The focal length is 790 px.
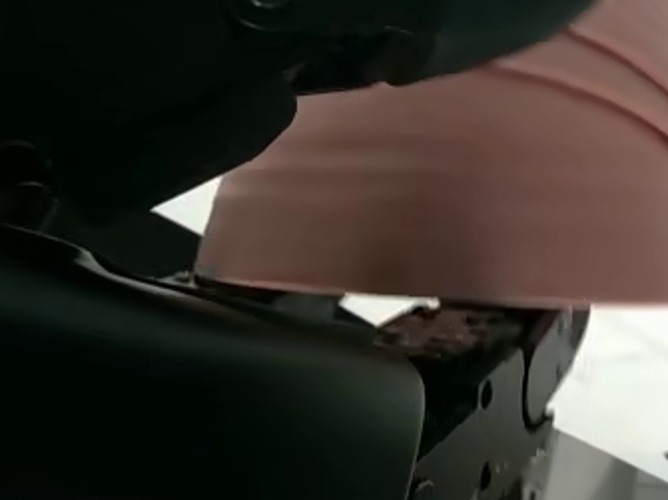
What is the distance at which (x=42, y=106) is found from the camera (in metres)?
0.088

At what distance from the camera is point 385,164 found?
131mm

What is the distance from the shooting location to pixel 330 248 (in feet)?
0.430

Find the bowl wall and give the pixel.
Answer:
(481, 192)

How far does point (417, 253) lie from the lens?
0.128m

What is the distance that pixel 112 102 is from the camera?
0.295 ft

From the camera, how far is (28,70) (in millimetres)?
87

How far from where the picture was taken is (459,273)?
128mm

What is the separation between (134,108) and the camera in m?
0.091
